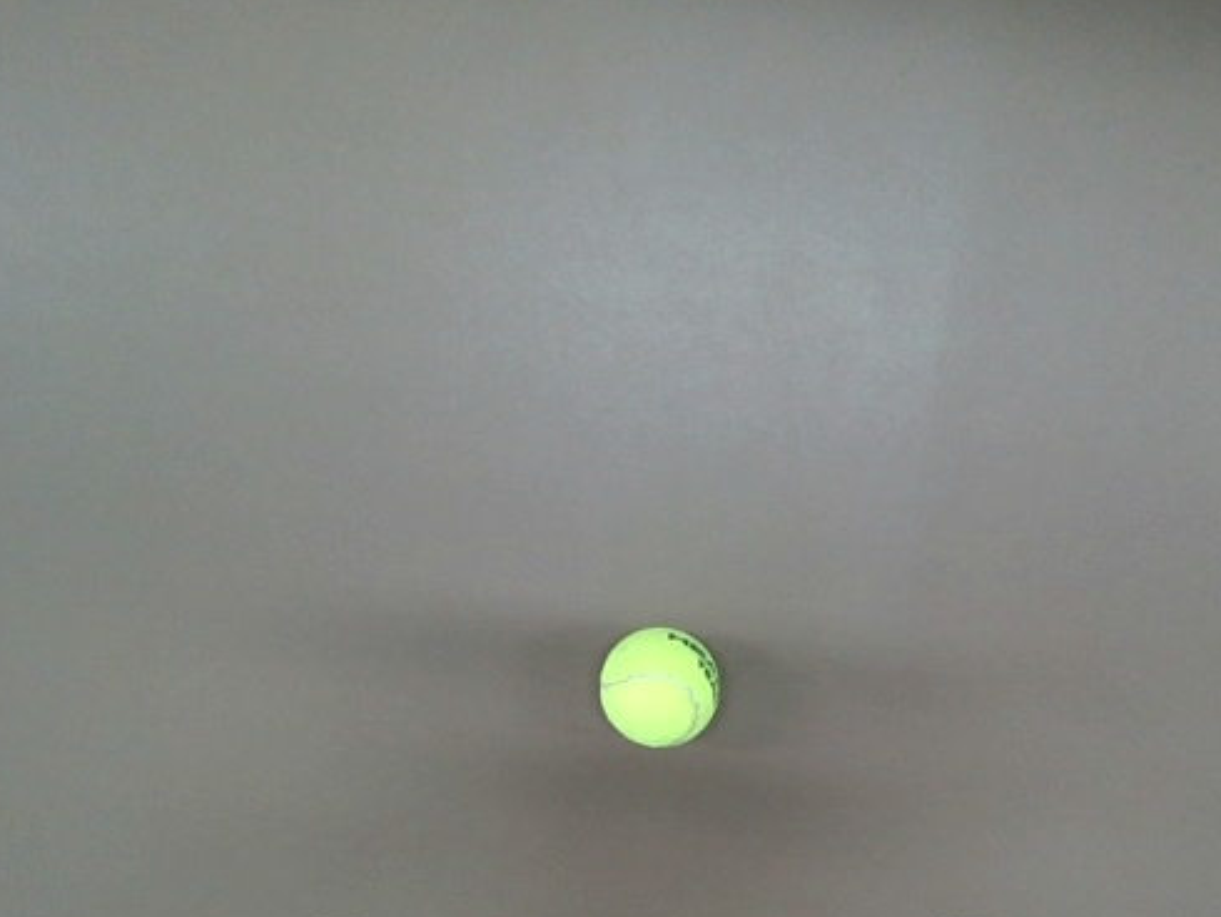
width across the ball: 0.062 meters
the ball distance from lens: 0.495 meters
